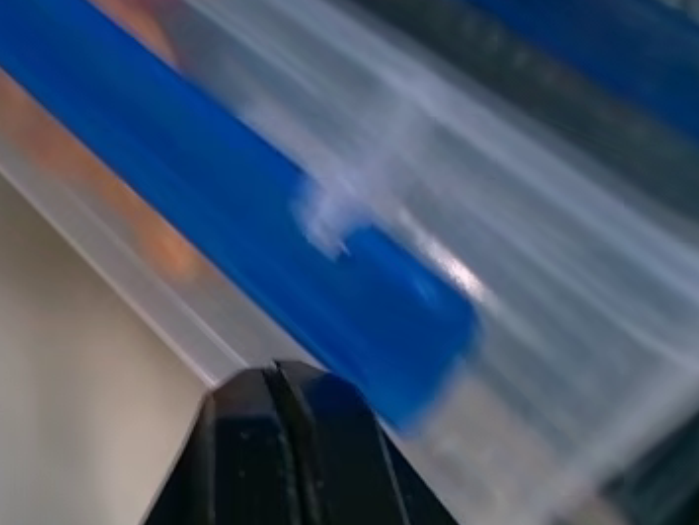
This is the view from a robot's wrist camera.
Operator: How far is the spot at pixel column 230, row 121 from where the picture was taken?
Robot: In camera coordinates, the spot at pixel column 230, row 121 has a depth of 4.9 inches.
Operator: Tell me whether the spot at pixel column 192, row 196 is closer to the camera than the spot at pixel column 285, row 375.
Robot: No
Operator: Is the distance from the camera to the spot at pixel column 257, row 289 smaller than the distance from the camera to the spot at pixel column 314, row 502?
Robot: No
Operator: Please tell me the depth of the spot at pixel column 386, row 253 as seen from the camera.
Robot: Along the camera's viewing axis, the spot at pixel column 386, row 253 is 4.4 inches out.
Operator: The spot at pixel column 318, row 261 to the spot at pixel column 192, row 196, how far?
Robot: The spot at pixel column 318, row 261 and the spot at pixel column 192, row 196 are 0.9 inches apart.
Operator: Estimate the distance from the camera to the spot at pixel column 318, row 261.
Robot: The depth of the spot at pixel column 318, row 261 is 4.4 inches.
